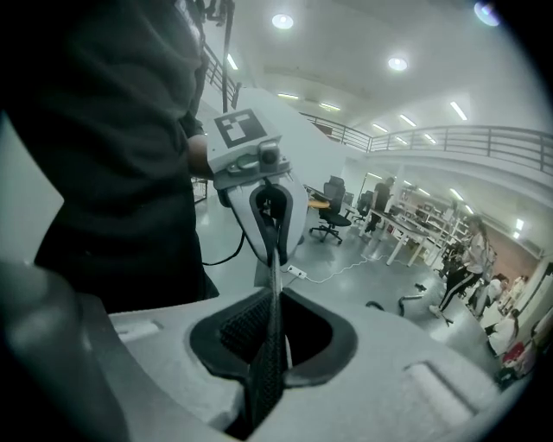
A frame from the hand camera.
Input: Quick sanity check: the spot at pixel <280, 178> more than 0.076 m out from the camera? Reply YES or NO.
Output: YES
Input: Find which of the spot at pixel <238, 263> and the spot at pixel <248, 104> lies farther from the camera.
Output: The spot at pixel <248, 104>
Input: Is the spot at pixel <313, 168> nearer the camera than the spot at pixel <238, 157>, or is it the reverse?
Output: The spot at pixel <238, 157>
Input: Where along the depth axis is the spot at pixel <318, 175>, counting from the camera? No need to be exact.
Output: About 3.6 m
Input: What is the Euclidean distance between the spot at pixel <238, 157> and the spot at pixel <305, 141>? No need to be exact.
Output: About 3.7 m
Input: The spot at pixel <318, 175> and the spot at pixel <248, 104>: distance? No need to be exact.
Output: About 2.8 m
